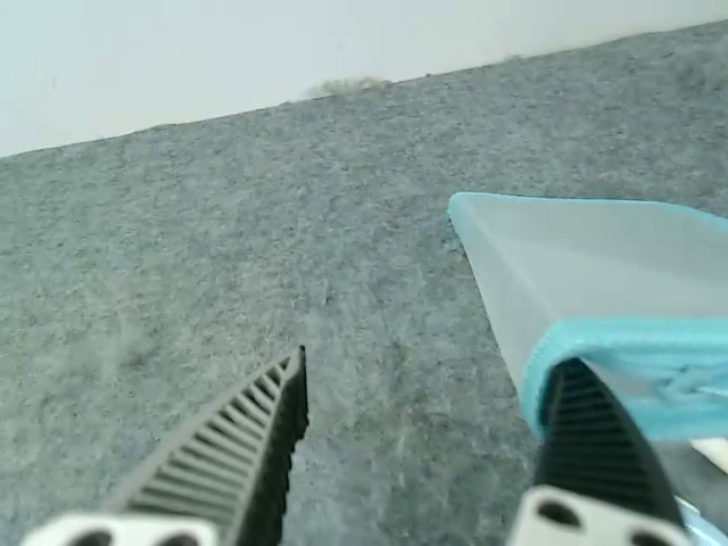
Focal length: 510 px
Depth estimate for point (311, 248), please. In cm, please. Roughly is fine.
28 cm from the camera.
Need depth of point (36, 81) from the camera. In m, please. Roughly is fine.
Around 0.36 m.
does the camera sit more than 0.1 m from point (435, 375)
Yep
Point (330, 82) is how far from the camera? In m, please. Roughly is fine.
Roughly 0.38 m from the viewpoint.
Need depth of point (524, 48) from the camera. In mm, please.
Estimated at 378 mm.
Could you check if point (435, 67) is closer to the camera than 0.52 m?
Yep
